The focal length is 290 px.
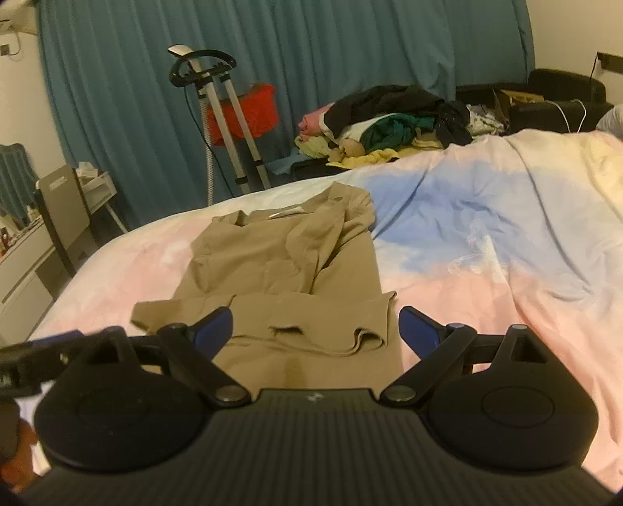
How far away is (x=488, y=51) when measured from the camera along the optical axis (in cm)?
111.4

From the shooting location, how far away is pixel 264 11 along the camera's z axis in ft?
3.467

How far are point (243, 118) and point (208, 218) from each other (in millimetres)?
724

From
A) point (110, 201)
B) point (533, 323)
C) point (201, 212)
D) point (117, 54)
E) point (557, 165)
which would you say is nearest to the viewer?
point (533, 323)

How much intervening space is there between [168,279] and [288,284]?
8.28 inches

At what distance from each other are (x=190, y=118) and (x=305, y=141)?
2.276 ft

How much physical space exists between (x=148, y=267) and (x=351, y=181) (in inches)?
14.50

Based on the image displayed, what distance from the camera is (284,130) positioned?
1.400 metres

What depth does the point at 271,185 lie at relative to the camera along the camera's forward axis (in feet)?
4.170

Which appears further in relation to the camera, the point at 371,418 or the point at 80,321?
the point at 80,321

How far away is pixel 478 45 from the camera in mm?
1104

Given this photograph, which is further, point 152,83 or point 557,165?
point 152,83

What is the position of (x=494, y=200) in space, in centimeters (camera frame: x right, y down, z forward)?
(22.9, -5.7, 32.2)

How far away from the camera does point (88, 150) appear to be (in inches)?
56.35

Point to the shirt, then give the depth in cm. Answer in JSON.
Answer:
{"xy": [288, 268], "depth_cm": 30.2}

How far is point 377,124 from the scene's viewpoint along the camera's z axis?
95.5 cm

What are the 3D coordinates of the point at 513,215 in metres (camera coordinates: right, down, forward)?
(0.237, -0.035, 0.292)

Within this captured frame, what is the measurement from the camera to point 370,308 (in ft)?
0.774
